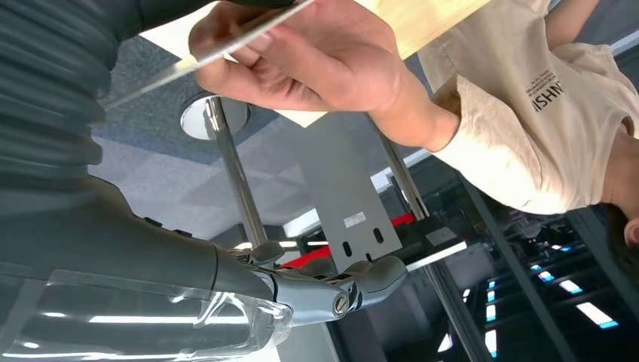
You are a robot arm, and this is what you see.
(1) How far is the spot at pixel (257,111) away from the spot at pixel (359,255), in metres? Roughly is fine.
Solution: Best guess: 1.05 metres.
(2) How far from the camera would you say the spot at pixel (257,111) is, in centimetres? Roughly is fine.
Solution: Around 167 centimetres.
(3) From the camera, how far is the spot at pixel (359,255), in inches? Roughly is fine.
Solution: That's 36 inches.
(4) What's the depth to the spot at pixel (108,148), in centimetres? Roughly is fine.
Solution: Depth: 152 centimetres.
